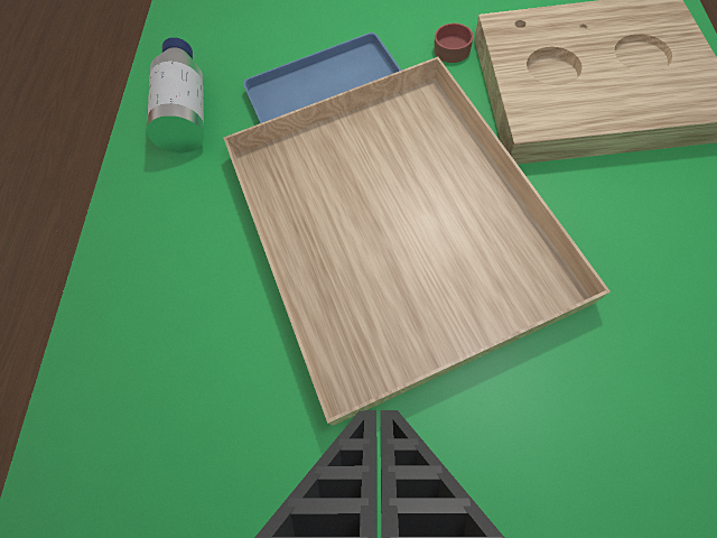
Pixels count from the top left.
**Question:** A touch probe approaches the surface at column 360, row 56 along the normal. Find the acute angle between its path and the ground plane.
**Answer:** 90 deg

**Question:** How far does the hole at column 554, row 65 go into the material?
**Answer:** 1 cm

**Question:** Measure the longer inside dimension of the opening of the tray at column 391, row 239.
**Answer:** 27 cm

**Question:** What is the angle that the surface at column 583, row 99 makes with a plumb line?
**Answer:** 90 deg

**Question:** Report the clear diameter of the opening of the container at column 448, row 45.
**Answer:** 4 cm

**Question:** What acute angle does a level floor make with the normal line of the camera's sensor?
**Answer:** 66 deg

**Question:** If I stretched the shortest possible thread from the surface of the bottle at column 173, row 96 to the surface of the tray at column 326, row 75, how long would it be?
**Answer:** 4 cm

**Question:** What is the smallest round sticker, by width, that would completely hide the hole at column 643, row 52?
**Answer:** 5 cm

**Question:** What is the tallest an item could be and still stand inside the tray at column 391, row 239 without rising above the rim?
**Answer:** 2 cm

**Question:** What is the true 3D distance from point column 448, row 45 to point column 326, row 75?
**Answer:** 14 cm

